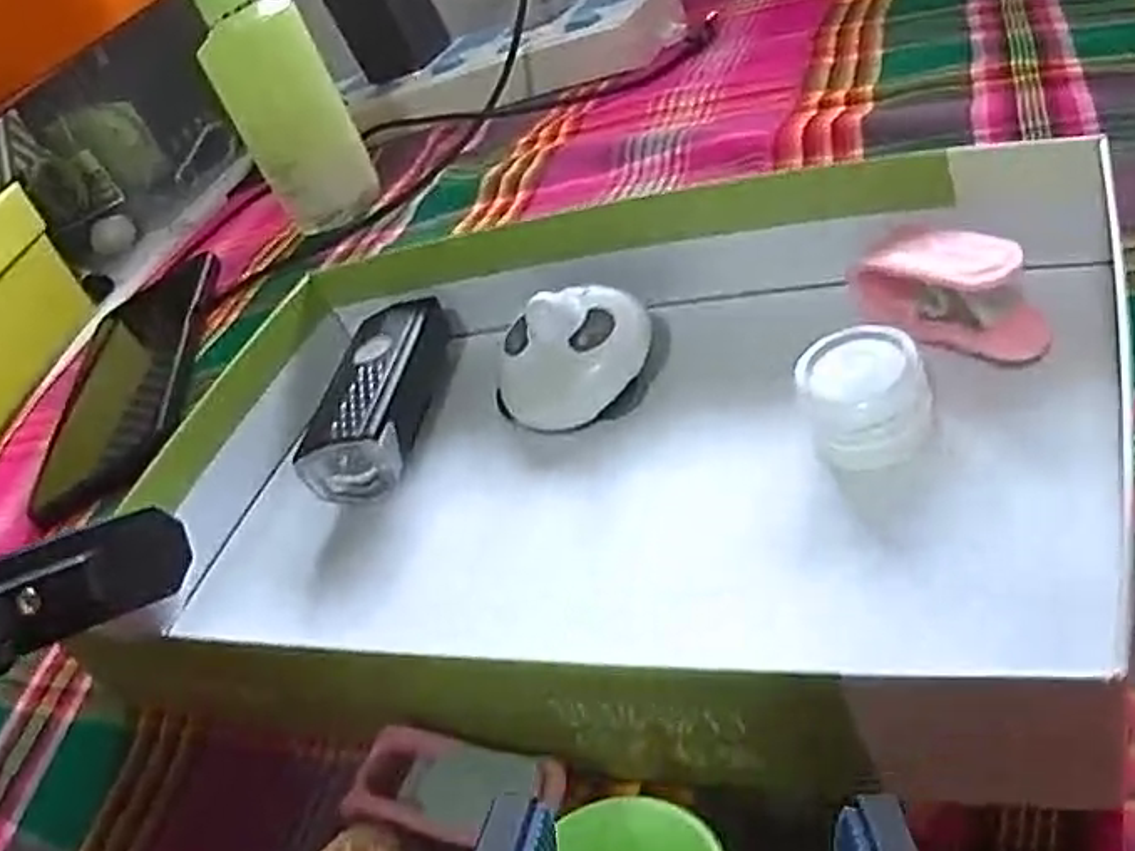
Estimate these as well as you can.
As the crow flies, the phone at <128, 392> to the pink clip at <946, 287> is 0.329 metres.
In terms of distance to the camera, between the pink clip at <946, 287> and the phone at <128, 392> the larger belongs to the phone.
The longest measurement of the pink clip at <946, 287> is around 0.041 metres.
